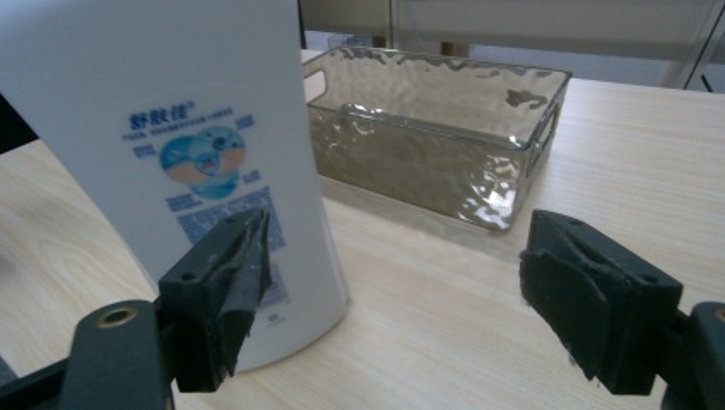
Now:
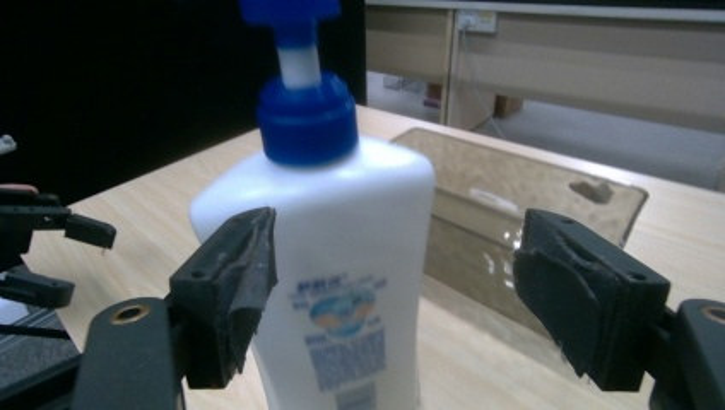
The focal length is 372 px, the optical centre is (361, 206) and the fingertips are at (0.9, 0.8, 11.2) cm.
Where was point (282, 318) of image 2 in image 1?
[127, 171]
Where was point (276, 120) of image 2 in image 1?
out of view
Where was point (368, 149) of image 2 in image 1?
out of view
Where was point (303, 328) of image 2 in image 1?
[160, 186]
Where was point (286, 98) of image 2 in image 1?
out of view
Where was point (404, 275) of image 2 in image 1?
[278, 115]
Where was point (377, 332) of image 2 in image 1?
[259, 192]
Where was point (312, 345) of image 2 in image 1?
[179, 211]
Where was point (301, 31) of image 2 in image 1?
out of view
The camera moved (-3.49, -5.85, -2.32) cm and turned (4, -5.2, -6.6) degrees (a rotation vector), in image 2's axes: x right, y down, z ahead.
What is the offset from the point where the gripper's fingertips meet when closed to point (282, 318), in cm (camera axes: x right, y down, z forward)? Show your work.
In image 1: (127, 171)
Lens distortion: small
With the camera's turn undone = (127, 171) rotated by (-4, 5.2, 6.6) degrees = (177, 175)
Disparity in y = 175 - 318 = -143 px
Pixels from centre = 175 - 206 = -31 px
Depth = (focal length × move down - pixels from centre × move ahead) / disparity = (372 × (-5.85) - (-31) × (-2.32)) / (-143) = (-2176.2 - 71.92) / (-143) = -2248.12 / (-143) = 15.7 cm
Right of the camera = (x - centre x) × depth / focal length = (282 - 361) × 15.7 / 372 = -3.3 cm
Down from the camera = (y - centre y) × depth / focal length = (318 - 206) × 15.7 / 372 = 4.7 cm
Offset = (right, down, depth) - fingertips = (-3.3, 4.7, 15.7) - (0.9, 0.8, 11.2) = (-4.2, 3.9, 4.5) cm
Would closing now pinch that exact spot? no
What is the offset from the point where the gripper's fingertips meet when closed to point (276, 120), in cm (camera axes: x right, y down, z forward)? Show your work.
In image 1: out of view, so can't triangulate
Depth by eye ≈ 12.9 cm
Right of the camera = (x - centre x) × depth / focal length = (276 - 361) × 12.9 / 372 = -2.9 cm
Down from the camera = (y - centre y) × depth / focal length = (120 - 206) × 12.9 / 372 = -3.0 cm
Offset = (right, down, depth) - fingertips = (-2.9, -3.0, 12.9) - (0.9, 0.8, 11.2) = (-3.8, -3.8, 1.7) cm
Would closing now pinch that exact spot? no
